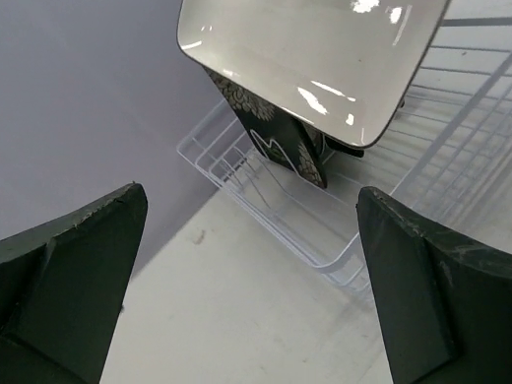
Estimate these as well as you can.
Sideways direction to move the gripper away from the dish rack near (464, 117)? Answer in JSON.
=> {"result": "left"}
The white plate near (322, 25) is the destination. Which way should the dish rack near (464, 117) be pushed: left or right? Answer in JSON.
=> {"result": "left"}
Moving forward 50 cm, would the gripper's fingertips stop short of the white plate near (322, 25)? Answer in JSON.
=> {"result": false}
On screen, must the dish rack near (464, 117) move down or up to reach the white plate near (322, 25)? Answer in JSON.
=> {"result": "up"}
Does 7 cm of forward motion undershoot the dish rack near (464, 117), in terms of where the gripper's fingertips end up? Answer in JSON.
=> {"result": true}
